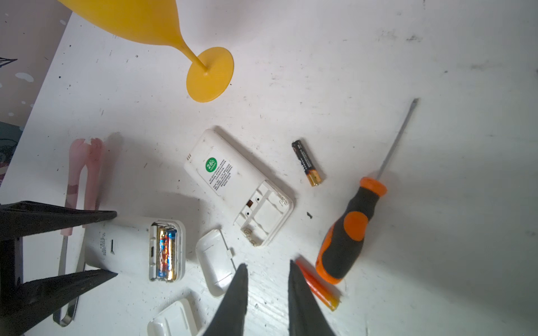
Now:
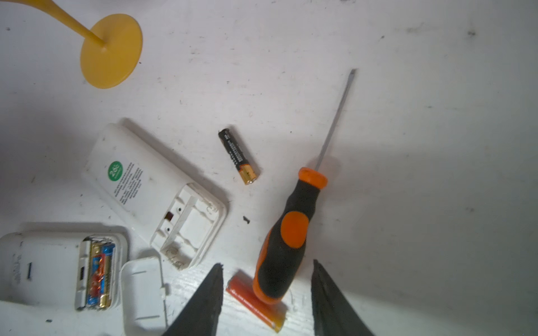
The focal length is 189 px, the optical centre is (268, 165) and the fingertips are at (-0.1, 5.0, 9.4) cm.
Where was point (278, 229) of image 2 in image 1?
[341, 224]
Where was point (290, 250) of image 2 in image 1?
[352, 241]
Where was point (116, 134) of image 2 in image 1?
[213, 137]
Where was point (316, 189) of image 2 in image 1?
[376, 196]
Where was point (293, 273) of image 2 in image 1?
[353, 261]
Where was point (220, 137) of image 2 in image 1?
[293, 147]
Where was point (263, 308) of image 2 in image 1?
[321, 288]
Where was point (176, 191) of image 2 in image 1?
[257, 185]
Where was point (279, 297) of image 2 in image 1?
[340, 279]
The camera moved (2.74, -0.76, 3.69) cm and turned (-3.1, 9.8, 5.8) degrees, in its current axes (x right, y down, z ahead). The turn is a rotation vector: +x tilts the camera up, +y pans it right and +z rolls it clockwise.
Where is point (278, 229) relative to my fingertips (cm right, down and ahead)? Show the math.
In image 1: (341, 224)
Lens distortion: small
With the camera's turn undone = (341, 224) rotated by (3.1, -9.8, -5.8) degrees = (310, 205)
Shift in x = 310 − 278 = 32 px
Pixels from centre = 310 − 268 = 42 px
Depth = (focal length × move right − pixels from centre × move ahead) / shift = (189 × 2.74 − 42 × 3.69) / 32 = (517.86 − 154.98) / 32 = 362.88 / 32 = 11.3 cm
Right of the camera ≈ 0.6 cm
Down from the camera ≈ 3.6 cm
Offset = (right, down, depth) − fingertips = (0.6, 3.6, 11.3) − (-0.1, 5.0, 9.4) = (0.7, -1.4, 1.9) cm
Between the fingers? no
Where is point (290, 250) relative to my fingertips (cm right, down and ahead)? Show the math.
In image 1: (352, 241)
Lens distortion: small
With the camera's turn undone = (352, 241) rotated by (3.1, -9.8, -5.8) degrees = (321, 219)
Shift in x = 321 − 290 = 31 px
Pixels from centre = 321 − 268 = 53 px
Depth = (focal length × move right − pixels from centre × move ahead) / shift = (189 × 2.74 − 53 × 3.69) / 31 = (517.86 − 195.57) / 31 = 322.29 / 31 = 10.4 cm
Right of the camera ≈ 1.2 cm
Down from the camera ≈ 4.4 cm
Offset = (right, down, depth) − fingertips = (1.2, 4.4, 10.4) − (-0.1, 5.0, 9.4) = (1.3, -0.6, 1.0) cm
Between the fingers? maybe
